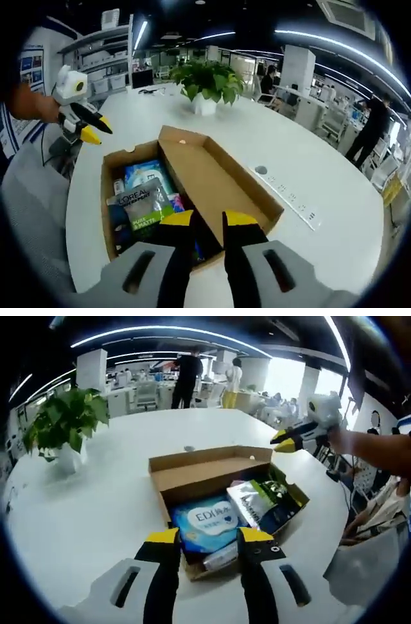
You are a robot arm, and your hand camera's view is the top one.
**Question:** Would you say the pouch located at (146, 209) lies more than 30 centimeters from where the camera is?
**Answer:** No.

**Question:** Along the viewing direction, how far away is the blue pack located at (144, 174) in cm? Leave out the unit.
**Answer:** 30.0

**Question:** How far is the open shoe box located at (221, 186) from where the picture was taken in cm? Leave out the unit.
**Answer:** 28.1

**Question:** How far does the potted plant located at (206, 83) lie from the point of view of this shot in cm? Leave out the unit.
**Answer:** 54.8

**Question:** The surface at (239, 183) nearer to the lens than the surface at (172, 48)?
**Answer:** Yes.

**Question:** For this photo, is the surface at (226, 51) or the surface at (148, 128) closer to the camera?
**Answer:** surface at (148, 128)

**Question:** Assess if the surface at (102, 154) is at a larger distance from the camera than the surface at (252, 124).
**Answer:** No.

